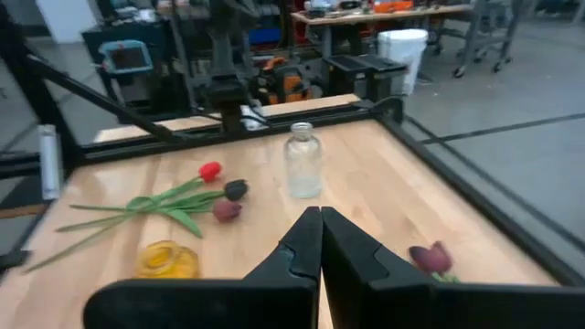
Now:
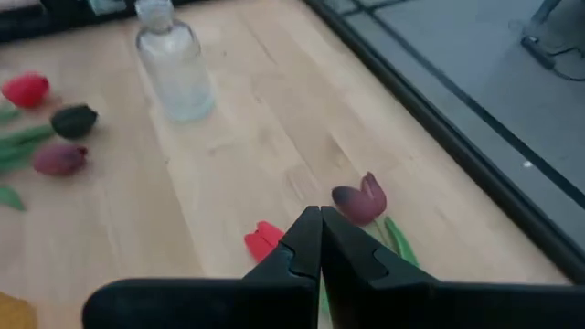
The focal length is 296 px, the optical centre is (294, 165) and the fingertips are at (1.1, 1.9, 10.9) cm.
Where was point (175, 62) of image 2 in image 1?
[306, 158]
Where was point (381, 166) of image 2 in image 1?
[448, 241]
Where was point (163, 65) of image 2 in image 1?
[298, 159]
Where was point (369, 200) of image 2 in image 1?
[437, 257]
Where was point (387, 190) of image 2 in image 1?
[452, 255]
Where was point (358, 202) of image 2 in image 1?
[428, 257]
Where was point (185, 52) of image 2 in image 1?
[313, 152]
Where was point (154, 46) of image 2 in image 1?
[295, 148]
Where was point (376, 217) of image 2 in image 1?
[443, 269]
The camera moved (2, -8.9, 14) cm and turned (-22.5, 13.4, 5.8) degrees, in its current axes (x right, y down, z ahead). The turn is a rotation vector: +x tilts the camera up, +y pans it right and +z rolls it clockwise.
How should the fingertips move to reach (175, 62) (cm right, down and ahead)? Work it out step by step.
Match in image 1: (306, 158)
Lens distortion: small
With the camera's turn undone = (306, 158) rotated by (22.5, -13.4, -5.8) degrees = (226, 35)
Disparity in x = 226 - 175 = 51 px
Pixels from centre = 226 - 294 = -68 px
Depth = (focal length * move right - pixels from centre * move ahead) / disparity = (296 * 2 - (-68) * 14) / 51 = (592 - (-952)) / 51 = 1544 / 51 = 30.3 cm
Right of the camera = (x - centre x) * depth / focal length = (175 - 294) * 30.3 / 296 = -12.2 cm
Down from the camera = (y - centre y) * depth / focal length = (62 - 165) * 30.3 / 296 = -10.5 cm
Offset = (right, down, depth) - fingertips = (-12.2, -10.5, 30.3) - (1.1, 1.9, 10.9) = (-13.3, -12.4, 19.4) cm
Would closing now pinch that exact spot? no
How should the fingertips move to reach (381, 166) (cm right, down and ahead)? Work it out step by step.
Match in image 1: (448, 241)
Lens distortion: small
With the camera's turn undone = (448, 241) rotated by (22.5, -13.4, -5.8) degrees = (367, 110)
Disparity in y = 110 - 166 = -56 px
Pixels from centre = 110 - 165 = -55 px
Depth = (focal length * move down - pixels from centre * move ahead) / disparity = (296 * (-8.9) - (-55) * 14) / (-56) = (-2634.4 - (-770)) / (-56) = -1864.4 / (-56) = 33.3 cm
Right of the camera = (x - centre x) * depth / focal length = (381 - 294) * 33.3 / 296 = 9.8 cm
Down from the camera = (y - centre y) * depth / focal length = (166 - 165) * 33.3 / 296 = 0.1 cm
Offset = (right, down, depth) - fingertips = (9.8, 0.1, 33.3) - (1.1, 1.9, 10.9) = (8.7, -1.8, 22.4) cm
Would closing now pinch that exact spot? no
